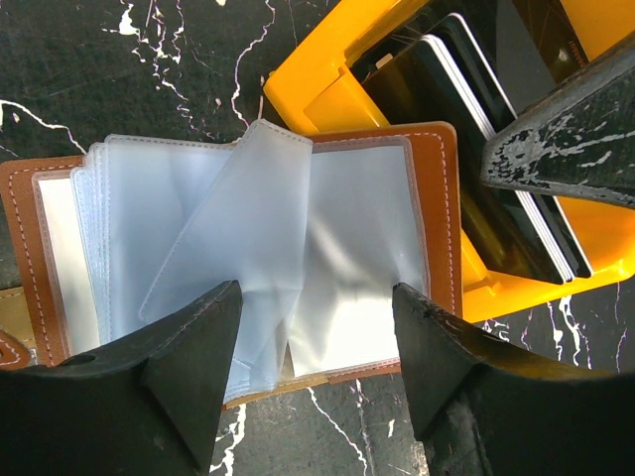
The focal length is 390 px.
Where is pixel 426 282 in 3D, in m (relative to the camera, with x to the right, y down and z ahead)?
(0.039, 0.015, 0.139)

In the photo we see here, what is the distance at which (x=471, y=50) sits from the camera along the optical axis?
99mm

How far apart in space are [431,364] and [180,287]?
3.50 inches

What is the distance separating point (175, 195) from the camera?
131 millimetres

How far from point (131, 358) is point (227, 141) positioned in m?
0.10

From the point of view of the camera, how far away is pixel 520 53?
0.652 ft

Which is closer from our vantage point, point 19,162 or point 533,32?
point 19,162

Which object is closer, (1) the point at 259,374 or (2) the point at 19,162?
(2) the point at 19,162

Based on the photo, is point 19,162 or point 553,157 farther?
point 19,162

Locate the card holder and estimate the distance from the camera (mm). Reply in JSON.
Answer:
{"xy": [442, 219], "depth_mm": 129}

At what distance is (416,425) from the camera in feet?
0.37

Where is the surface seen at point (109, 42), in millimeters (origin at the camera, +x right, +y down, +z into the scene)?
(-76, -72, 138)

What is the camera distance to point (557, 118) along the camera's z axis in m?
0.09

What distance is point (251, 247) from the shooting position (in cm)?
13.9

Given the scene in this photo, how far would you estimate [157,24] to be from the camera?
143 millimetres

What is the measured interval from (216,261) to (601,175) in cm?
11.7

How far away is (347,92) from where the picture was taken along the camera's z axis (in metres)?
0.12

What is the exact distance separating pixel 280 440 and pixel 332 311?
0.07 metres

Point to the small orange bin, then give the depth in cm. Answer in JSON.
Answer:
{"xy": [337, 69], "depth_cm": 12.0}
